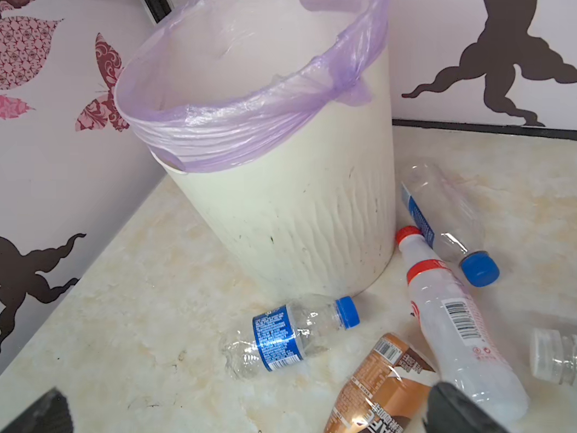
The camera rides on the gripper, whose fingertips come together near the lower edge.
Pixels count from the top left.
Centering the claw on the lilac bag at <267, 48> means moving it 0.033 metres to the right and 0.032 metres up.
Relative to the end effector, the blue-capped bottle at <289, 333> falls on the right.
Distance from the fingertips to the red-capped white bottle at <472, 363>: 0.299 metres.
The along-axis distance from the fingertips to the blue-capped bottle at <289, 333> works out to 0.226 metres.
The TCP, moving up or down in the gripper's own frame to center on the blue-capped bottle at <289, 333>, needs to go 0.212 metres down.
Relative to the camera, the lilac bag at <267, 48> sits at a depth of 0.471 metres.
